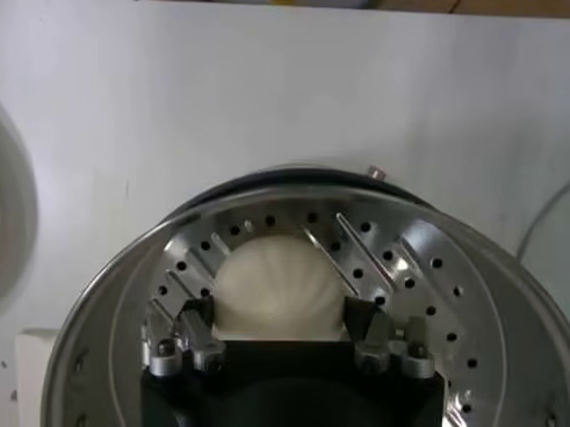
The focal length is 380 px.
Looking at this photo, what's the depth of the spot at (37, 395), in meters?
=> 0.218 m
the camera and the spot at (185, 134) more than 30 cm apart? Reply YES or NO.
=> YES
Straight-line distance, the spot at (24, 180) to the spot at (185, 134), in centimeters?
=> 18.6 cm
